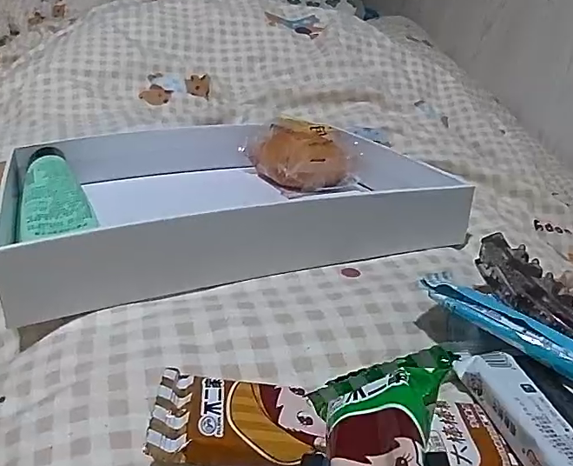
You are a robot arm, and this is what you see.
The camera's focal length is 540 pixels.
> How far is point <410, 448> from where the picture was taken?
Approximately 4.1 inches
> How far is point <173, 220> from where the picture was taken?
Approximately 9.2 inches
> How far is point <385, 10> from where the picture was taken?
Approximately 57.3 inches
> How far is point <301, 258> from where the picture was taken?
Approximately 10.8 inches
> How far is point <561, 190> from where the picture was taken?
Approximately 27.7 inches
